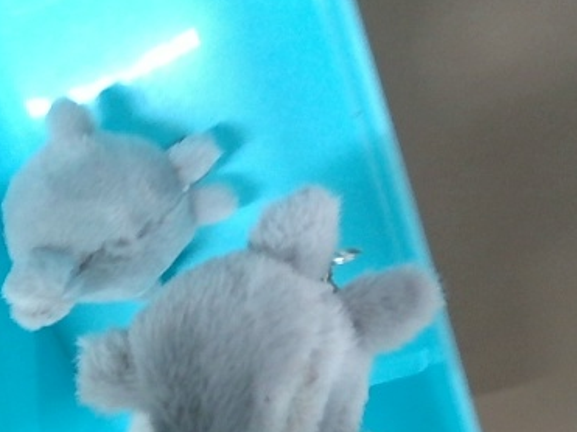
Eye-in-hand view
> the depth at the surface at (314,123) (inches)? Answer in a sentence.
The depth of the surface at (314,123) is 12.7 in.
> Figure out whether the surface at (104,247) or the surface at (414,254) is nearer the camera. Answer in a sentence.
Between the surface at (414,254) and the surface at (104,247), the one more in the foreground is the surface at (414,254).
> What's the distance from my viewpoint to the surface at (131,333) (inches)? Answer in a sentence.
The picture puts the surface at (131,333) at a depth of 5.9 in.
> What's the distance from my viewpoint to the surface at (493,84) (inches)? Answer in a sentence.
The surface at (493,84) lies at roughly 12.3 in from the camera.
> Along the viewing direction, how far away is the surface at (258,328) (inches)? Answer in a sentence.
The surface at (258,328) is at a depth of 5.6 in.
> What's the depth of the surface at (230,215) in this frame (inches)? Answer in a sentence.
The surface at (230,215) is at a depth of 13.4 in.
